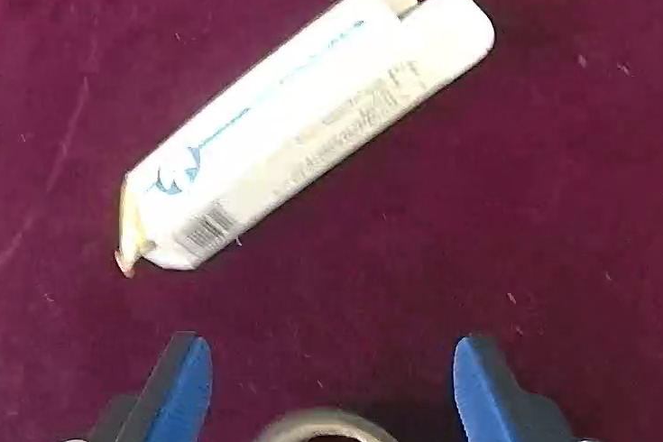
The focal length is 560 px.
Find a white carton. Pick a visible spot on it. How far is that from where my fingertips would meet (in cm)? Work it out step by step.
Where the fingertips would meet: pixel (335, 362), depth ≈ 12.9 cm
White carton: pixel (300, 131), depth ≈ 16.2 cm
Forward = object depth - fingertip depth = 16.2 - 12.9 = 3.3 cm
Right of the fingertips ≈ -1.0 cm
Down from the fingertips ≈ -5.9 cm
Straight-line distance = √(forward² + right² + down²) = √(3.3² + (-1.0)² + (-5.9)²) = 6.8 cm
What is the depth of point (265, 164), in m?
0.17
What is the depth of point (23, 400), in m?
0.22
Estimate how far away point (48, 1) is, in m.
0.27
